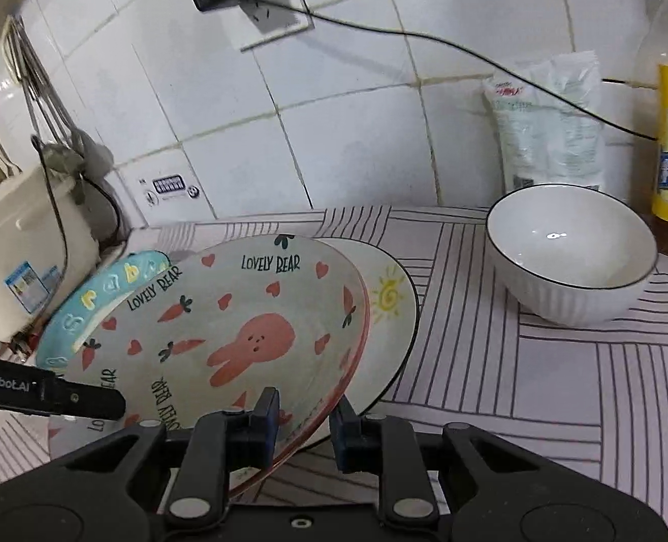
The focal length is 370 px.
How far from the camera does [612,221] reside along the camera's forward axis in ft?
0.694

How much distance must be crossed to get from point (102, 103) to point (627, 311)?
61.6 centimetres

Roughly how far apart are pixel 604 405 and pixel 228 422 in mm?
199

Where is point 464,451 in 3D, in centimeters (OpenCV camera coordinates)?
(3.0, 3.9, 7.4)

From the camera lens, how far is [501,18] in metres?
0.237

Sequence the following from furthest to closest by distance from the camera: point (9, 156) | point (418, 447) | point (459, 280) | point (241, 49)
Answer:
point (9, 156), point (241, 49), point (459, 280), point (418, 447)

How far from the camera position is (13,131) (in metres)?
0.496

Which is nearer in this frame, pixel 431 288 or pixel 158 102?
pixel 431 288

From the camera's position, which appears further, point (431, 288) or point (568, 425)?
point (431, 288)

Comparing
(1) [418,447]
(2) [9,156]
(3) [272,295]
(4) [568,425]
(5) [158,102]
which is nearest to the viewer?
(1) [418,447]

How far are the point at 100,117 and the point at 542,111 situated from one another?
530 mm

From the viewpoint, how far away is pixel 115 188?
519 millimetres

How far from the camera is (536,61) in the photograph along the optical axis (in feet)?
0.783

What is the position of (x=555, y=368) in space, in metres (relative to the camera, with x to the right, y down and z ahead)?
(0.134, 0.054, 0.196)

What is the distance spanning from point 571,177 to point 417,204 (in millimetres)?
171

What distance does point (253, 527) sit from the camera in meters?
0.049

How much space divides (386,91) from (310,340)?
250mm

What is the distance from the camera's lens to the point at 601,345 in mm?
195

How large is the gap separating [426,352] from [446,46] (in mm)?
249

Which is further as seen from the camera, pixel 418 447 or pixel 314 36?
pixel 314 36

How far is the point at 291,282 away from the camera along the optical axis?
0.218 metres

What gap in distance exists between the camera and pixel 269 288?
225 mm

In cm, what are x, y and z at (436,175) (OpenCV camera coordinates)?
(10.2, -9.5, 36.1)
